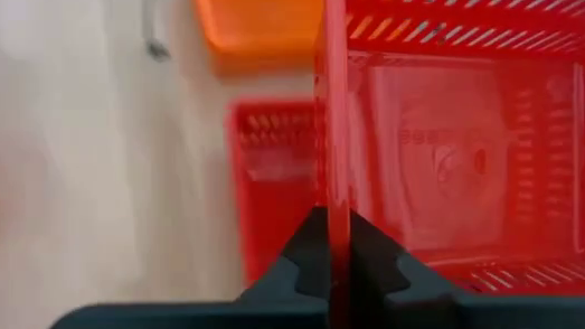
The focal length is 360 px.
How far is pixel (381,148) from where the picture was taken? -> About 211mm.
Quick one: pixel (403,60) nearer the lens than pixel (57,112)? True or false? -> True.
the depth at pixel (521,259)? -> About 226mm.
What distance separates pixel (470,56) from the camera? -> About 224mm.
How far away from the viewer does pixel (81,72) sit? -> About 367mm.
